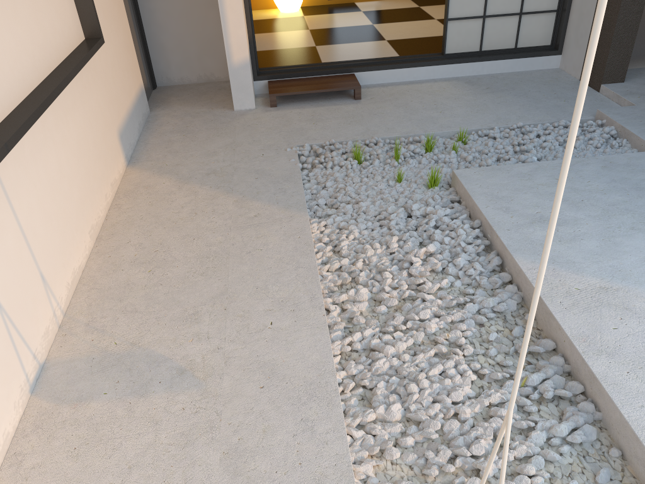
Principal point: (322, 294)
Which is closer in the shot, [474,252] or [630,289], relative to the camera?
[630,289]

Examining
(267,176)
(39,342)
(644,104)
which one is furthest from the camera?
(644,104)

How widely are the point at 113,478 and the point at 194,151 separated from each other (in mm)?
2485

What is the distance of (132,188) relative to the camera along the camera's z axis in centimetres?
325

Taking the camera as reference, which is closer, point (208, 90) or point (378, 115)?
point (378, 115)

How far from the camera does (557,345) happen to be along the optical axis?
2.06m

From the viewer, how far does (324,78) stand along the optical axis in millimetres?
4443

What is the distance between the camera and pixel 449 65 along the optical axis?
4567mm

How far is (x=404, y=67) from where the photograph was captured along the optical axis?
4.54 m

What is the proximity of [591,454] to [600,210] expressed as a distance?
139cm

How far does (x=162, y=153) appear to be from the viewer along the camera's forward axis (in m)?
3.65

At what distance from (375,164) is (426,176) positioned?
340 mm

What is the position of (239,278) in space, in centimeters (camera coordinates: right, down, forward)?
(-37, -7, 246)

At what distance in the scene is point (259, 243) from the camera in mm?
2691

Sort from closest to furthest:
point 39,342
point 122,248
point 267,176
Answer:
point 39,342 < point 122,248 < point 267,176

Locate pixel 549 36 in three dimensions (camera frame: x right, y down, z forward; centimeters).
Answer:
(189, -214, 462)

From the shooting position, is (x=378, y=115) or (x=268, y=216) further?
(x=378, y=115)

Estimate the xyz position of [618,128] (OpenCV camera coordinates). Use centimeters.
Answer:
(187, -105, 350)

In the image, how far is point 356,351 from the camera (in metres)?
2.13

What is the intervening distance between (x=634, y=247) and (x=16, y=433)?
250 centimetres

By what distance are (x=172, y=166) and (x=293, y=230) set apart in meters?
1.17

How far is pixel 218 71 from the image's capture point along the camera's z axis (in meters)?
4.83

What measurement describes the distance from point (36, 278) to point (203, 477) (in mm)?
1047
